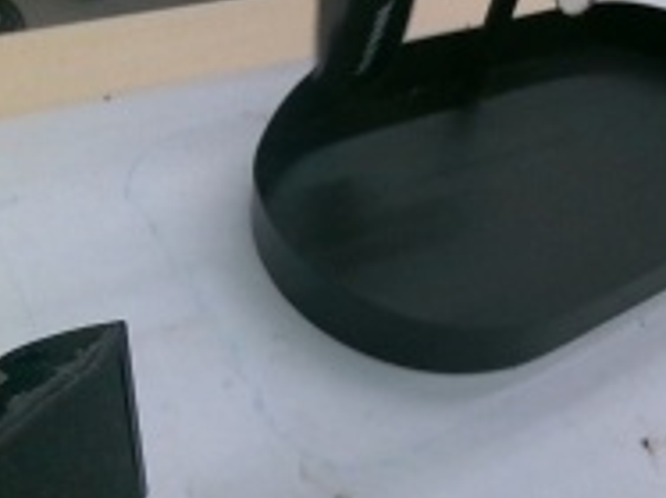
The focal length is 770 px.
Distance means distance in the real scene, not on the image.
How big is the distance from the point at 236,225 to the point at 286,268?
44 mm

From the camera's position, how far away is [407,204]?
32.9 cm

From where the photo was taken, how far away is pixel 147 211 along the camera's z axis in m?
0.313

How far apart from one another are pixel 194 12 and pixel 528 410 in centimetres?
29.1

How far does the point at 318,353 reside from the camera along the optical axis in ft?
0.907

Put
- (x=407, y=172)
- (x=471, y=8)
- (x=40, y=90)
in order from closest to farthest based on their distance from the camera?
(x=407, y=172), (x=40, y=90), (x=471, y=8)

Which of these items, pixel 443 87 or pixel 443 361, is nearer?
pixel 443 361

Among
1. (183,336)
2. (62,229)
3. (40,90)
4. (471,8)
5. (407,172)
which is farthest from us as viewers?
(471,8)

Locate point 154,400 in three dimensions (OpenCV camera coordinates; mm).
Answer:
(-57, 50, 258)

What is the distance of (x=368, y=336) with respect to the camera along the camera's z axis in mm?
269

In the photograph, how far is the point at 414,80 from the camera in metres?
0.375

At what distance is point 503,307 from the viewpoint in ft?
0.978

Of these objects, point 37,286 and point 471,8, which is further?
point 471,8

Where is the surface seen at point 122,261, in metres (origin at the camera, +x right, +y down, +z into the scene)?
(-0.076, 0.005, 0.295)

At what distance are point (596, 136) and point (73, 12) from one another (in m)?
1.317

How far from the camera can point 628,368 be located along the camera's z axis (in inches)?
11.30

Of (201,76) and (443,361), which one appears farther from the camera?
(201,76)

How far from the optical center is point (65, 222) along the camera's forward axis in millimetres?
305

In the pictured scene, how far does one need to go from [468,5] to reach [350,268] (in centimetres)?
25.4

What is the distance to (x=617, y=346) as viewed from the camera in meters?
0.294

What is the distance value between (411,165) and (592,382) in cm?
12.6

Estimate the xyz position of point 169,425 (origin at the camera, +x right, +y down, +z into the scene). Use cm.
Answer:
(-5.2, 5.7, 25.2)

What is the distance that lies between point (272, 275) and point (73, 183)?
0.090m
